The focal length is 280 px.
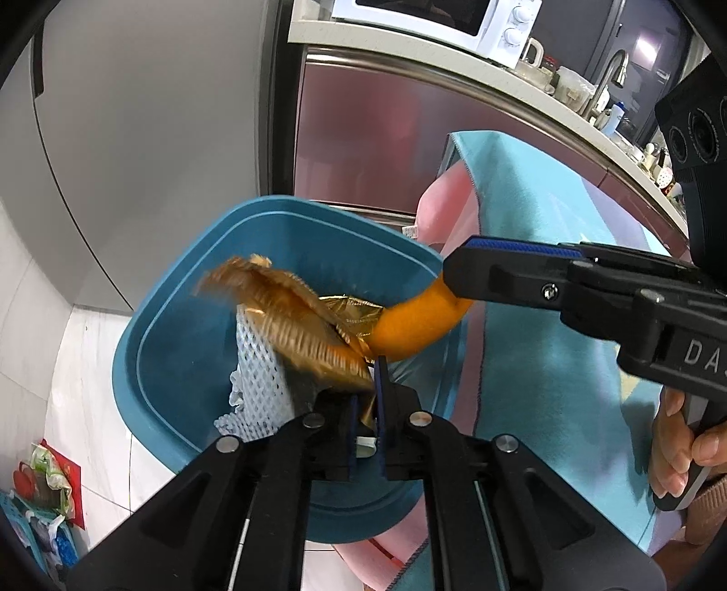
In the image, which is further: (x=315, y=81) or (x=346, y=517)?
(x=315, y=81)

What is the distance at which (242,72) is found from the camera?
0.836 ft

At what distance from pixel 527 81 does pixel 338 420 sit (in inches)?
33.30

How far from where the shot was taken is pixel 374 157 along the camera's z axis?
0.485 m

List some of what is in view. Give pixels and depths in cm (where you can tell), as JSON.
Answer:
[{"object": "teal cloth", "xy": [545, 318], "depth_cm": 12.5}, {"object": "blue trash bin", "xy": [181, 291], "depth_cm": 16.0}, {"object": "gold foil wrapper", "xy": [291, 328]}, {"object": "microwave", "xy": [445, 17]}, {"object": "peel", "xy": [413, 328], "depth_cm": 12.1}]

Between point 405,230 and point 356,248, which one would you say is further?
point 405,230

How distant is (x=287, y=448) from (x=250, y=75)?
1.334ft

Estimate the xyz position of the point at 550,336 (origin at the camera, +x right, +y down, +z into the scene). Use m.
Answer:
(0.093, 0.021, 0.117)

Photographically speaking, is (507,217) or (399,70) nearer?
(507,217)

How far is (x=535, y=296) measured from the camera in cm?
7.6

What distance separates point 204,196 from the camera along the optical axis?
0.418 meters

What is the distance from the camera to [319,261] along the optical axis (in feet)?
0.799

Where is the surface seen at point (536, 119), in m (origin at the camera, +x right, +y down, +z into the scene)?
(0.331, -0.339, 0.389)

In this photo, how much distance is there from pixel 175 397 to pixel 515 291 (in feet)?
0.698

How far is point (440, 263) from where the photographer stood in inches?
7.90

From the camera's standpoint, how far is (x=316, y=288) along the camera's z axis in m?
0.264

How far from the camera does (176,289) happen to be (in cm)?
15.5
